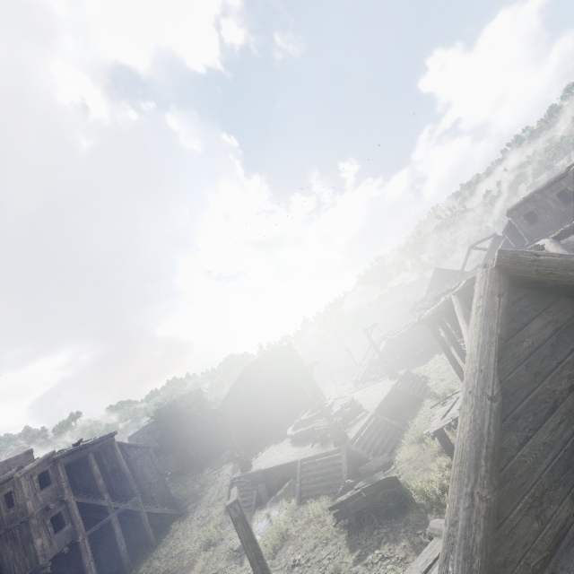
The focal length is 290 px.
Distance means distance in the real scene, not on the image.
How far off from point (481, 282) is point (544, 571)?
355 centimetres

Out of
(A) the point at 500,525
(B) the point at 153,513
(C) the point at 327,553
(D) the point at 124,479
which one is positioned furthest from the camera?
(D) the point at 124,479

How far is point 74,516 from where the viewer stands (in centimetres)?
1938

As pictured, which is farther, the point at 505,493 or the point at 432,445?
the point at 432,445

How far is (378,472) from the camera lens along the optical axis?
12.9 m

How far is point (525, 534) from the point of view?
330 cm

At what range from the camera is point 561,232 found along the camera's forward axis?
14.6 metres

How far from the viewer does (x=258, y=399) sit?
40.5 m

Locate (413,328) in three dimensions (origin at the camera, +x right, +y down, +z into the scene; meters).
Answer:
(15.89, 5.22, 35.94)

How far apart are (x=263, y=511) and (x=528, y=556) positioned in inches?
728

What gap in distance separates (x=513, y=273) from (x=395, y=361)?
35.0 metres

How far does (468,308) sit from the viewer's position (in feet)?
50.4

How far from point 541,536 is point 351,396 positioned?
2079cm

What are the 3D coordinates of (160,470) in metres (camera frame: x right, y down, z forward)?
(-12.73, 18.40, 28.80)

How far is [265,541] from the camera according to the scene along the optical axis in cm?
1359

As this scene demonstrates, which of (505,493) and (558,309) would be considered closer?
(505,493)

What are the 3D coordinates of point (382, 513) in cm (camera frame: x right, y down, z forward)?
(379, 898, 1138)

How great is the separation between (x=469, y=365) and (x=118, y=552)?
3089cm

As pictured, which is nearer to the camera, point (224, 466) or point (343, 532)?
point (343, 532)

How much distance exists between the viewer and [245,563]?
13.4 m

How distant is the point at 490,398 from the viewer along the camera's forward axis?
3602 millimetres

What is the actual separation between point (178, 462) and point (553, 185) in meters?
58.4

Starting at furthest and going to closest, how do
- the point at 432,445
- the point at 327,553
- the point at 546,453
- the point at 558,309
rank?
the point at 432,445, the point at 327,553, the point at 558,309, the point at 546,453
